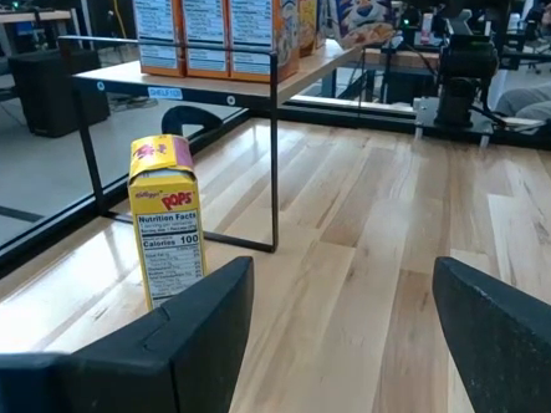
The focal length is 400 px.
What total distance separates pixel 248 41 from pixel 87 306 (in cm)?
25.1

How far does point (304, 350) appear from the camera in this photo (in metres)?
0.28

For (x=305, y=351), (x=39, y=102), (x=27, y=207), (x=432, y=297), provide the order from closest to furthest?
(x=305, y=351), (x=432, y=297), (x=27, y=207), (x=39, y=102)

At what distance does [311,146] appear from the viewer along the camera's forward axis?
0.64 metres

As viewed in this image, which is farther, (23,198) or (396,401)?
(23,198)

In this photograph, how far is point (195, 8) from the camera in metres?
0.34

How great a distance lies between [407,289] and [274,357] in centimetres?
13.0

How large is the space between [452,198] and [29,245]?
454 mm

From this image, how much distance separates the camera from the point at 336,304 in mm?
322

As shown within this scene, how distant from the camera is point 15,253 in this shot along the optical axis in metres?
0.38

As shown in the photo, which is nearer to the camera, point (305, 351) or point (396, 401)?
point (396, 401)

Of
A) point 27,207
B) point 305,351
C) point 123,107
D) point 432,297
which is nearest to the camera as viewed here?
point 305,351

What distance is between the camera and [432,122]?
66.6 centimetres

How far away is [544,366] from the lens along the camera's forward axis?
0.06 meters

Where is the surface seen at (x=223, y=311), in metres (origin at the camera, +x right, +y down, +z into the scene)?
(-0.010, 0.021, 0.080)

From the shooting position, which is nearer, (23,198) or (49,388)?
(49,388)

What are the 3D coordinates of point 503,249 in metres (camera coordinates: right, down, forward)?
(0.227, 0.043, 0.381)

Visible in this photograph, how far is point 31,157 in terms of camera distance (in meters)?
2.95

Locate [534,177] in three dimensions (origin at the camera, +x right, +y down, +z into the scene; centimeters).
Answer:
(36.1, -4.1, 52.8)

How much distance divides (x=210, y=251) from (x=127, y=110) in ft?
12.92

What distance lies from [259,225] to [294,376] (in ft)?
0.63

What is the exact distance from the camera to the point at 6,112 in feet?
12.65

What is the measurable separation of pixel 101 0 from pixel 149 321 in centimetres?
437.9
